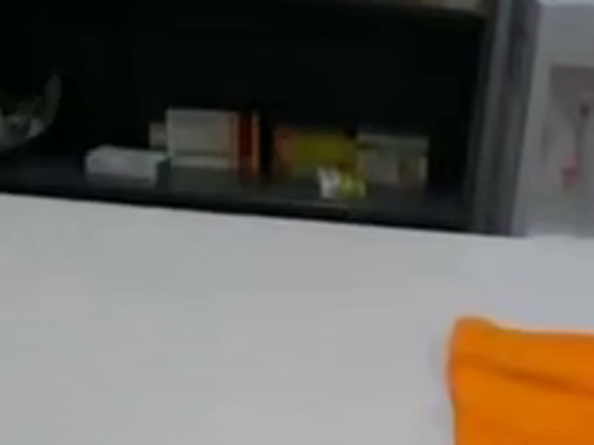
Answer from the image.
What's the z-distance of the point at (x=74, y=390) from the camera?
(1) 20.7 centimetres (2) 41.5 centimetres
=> (2) 41.5 centimetres
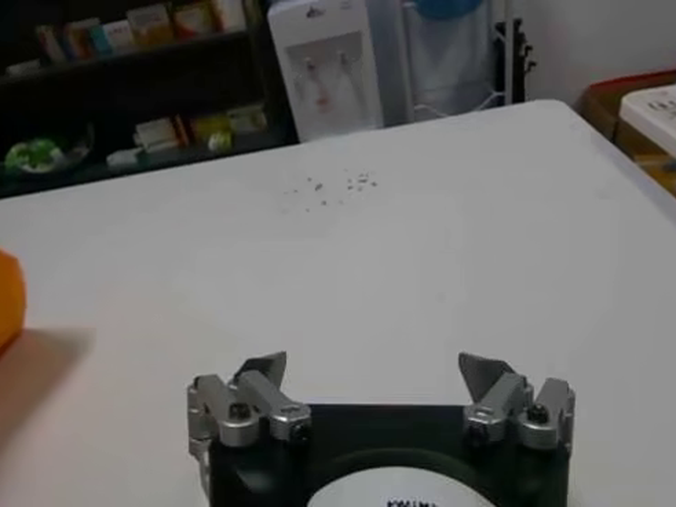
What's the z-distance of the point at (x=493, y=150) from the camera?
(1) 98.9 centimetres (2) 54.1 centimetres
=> (2) 54.1 centimetres
